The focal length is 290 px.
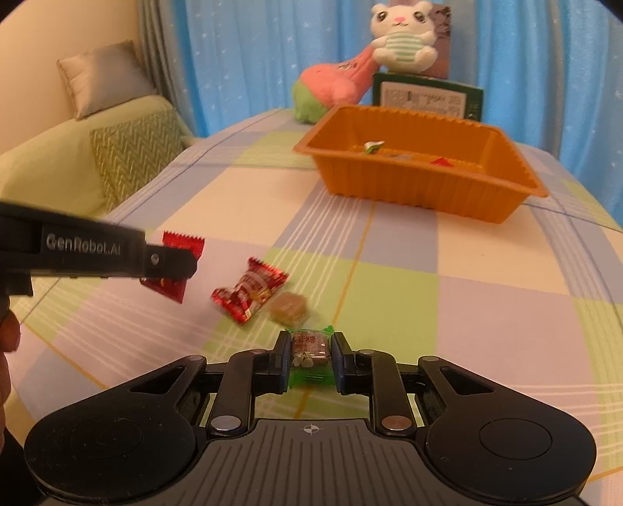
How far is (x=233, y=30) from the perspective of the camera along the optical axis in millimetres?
859

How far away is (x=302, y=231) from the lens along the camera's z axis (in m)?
0.280

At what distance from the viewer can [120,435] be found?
4.5 cm

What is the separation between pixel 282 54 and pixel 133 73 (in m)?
0.813

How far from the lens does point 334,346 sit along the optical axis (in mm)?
112

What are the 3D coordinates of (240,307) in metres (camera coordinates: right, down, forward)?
(-0.049, 0.027, 0.197)

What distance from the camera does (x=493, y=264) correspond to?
0.234 m

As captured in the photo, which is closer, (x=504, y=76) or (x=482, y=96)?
(x=482, y=96)

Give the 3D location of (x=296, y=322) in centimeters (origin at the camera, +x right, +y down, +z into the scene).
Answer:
(-0.9, 3.5, 19.3)

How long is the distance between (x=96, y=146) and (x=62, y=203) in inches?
10.72

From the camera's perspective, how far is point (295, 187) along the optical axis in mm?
350

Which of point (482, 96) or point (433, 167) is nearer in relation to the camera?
point (433, 167)

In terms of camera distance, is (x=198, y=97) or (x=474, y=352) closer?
(x=474, y=352)

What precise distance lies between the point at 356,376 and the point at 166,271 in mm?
114

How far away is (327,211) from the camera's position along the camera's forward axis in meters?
0.305

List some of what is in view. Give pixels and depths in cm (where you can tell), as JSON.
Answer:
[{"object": "brown candy", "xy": [289, 308], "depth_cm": 19.3}, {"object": "red packet", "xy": [183, 243]}, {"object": "orange tray", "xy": [413, 187], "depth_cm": 28.3}, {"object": "green-wrapped candy", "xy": [310, 355], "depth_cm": 12.3}]

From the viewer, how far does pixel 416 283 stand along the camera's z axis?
22.3 cm

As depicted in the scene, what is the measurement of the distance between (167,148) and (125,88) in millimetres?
444
